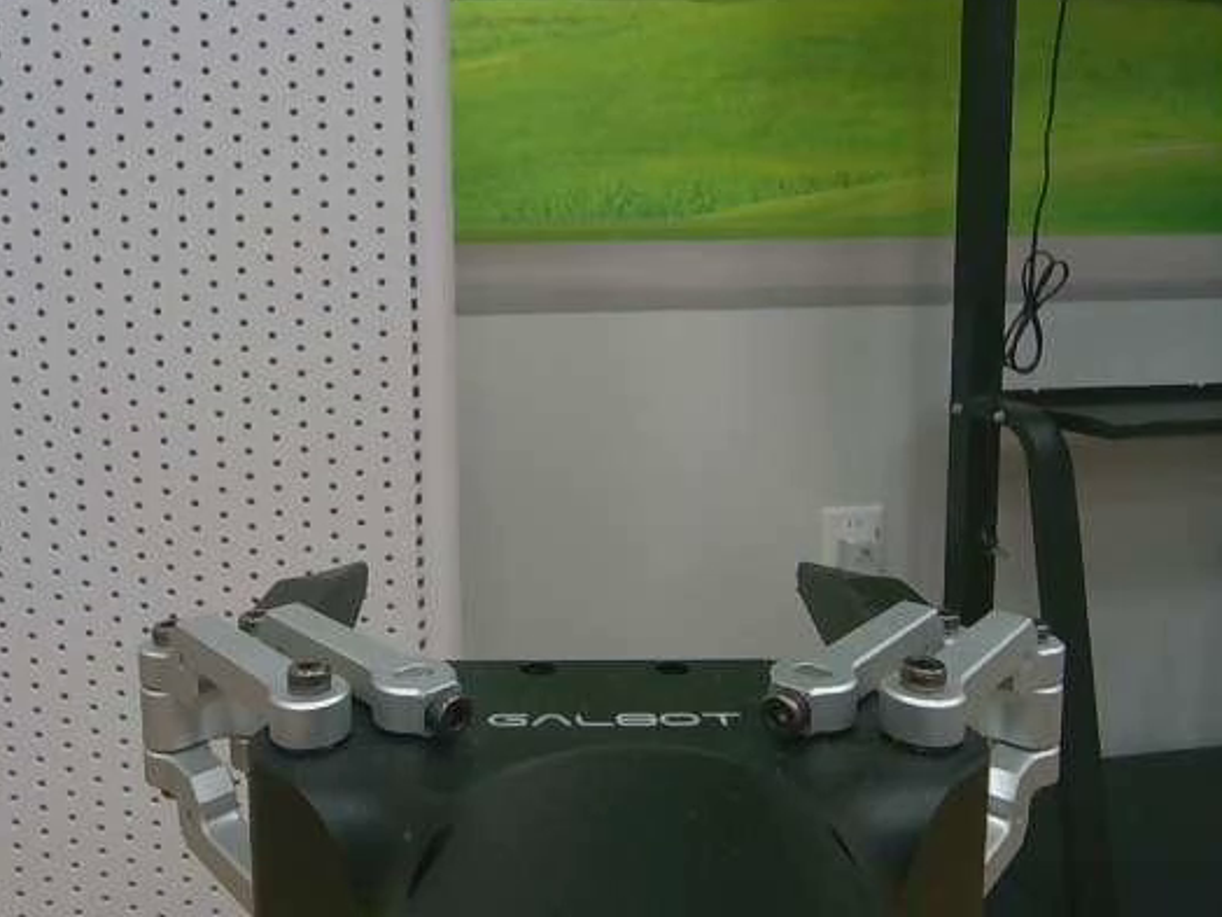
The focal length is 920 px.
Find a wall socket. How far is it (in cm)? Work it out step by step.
Pixel: (852, 526)
Opposite edges: (824, 539), (885, 539)
Size in pixels = 885 - 824 = 61 px
Real size: about 7.8 cm
Depth = focal length * real size / size in pixels = 920 * 7.8 / 61 = 117.6 cm
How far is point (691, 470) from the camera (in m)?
1.165
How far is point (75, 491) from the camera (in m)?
0.569
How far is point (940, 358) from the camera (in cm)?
118.6
